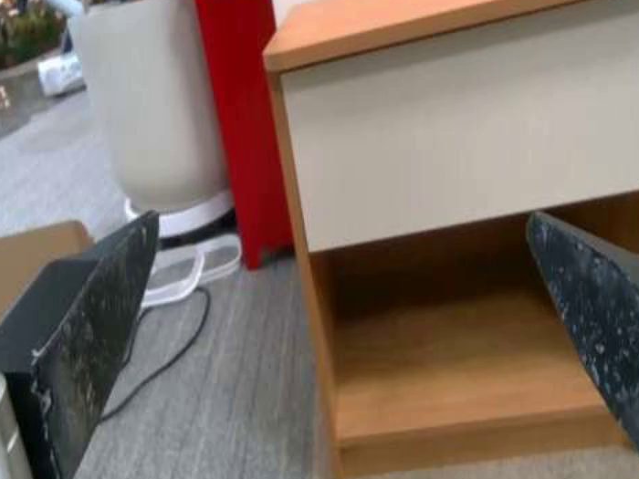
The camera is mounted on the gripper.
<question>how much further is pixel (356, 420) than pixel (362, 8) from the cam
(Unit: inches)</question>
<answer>3.4in farther.</answer>
